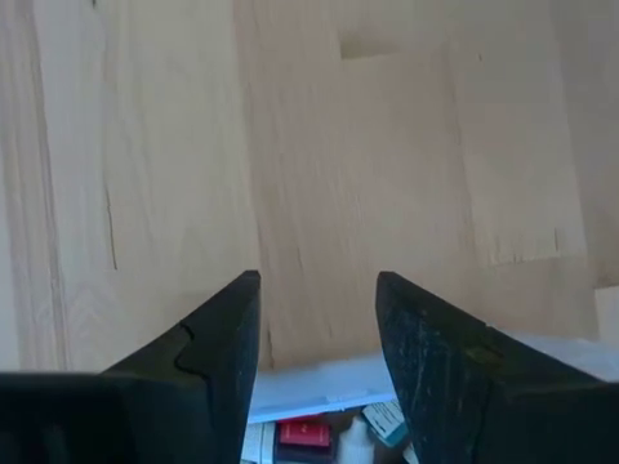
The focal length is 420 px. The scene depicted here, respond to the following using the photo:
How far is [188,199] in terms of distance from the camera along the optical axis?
0.604 feet

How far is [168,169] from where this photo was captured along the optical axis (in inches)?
7.24

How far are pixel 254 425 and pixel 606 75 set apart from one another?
0.691 feet

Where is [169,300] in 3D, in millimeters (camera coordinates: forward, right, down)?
(185, -64, 31)

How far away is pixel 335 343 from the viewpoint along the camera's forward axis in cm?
18.6

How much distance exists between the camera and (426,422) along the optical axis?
0.082m

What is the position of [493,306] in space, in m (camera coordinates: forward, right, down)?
(0.186, 0.079, 0.032)

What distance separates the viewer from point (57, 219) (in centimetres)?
18.2

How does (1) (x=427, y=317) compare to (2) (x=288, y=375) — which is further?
(2) (x=288, y=375)

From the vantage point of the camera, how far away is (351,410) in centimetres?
17.5

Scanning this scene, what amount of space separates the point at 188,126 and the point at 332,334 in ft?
0.369

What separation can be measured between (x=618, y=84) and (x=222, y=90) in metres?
0.170

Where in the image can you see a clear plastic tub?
(350, 392)

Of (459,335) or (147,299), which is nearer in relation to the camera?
(459,335)

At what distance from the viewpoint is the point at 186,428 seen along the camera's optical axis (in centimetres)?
5.5

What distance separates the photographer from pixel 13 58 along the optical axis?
0.595ft

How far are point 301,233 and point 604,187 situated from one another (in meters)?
0.131
